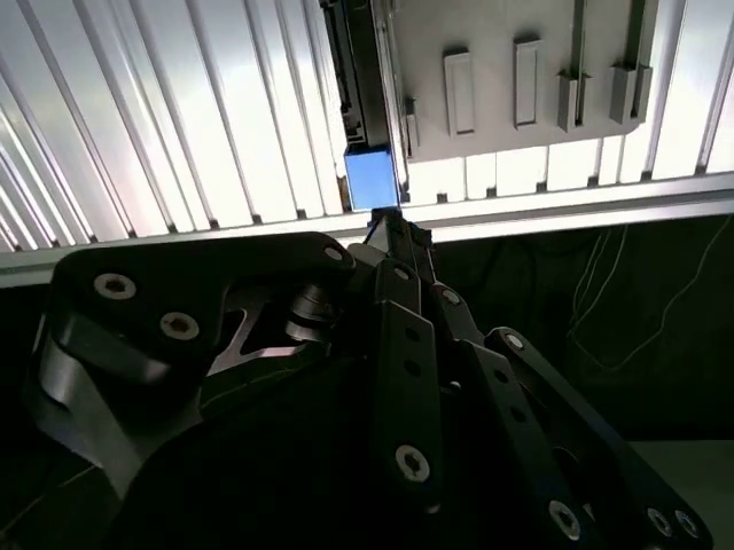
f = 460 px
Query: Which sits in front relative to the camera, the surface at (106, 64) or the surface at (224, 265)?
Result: The surface at (224, 265)
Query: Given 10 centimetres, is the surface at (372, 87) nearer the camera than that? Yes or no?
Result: No
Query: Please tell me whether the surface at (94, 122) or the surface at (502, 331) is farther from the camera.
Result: The surface at (94, 122)
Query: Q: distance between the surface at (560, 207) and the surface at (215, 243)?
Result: 34.5 centimetres
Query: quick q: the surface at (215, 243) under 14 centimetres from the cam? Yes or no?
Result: Yes
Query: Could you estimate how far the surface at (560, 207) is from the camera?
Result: 37.6 centimetres
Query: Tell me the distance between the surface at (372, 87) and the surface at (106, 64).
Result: 25.8 centimetres
